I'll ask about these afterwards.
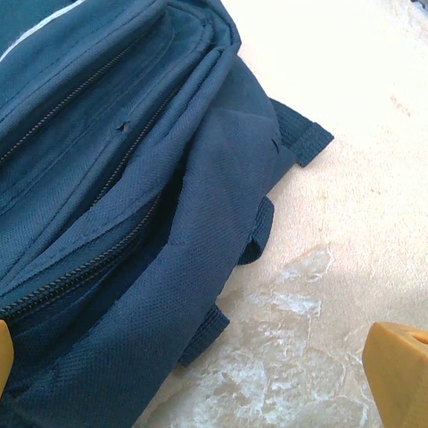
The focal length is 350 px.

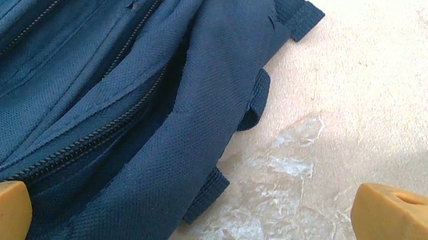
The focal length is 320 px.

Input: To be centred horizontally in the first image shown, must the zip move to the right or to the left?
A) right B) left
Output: A
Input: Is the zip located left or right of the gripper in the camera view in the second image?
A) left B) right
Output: A
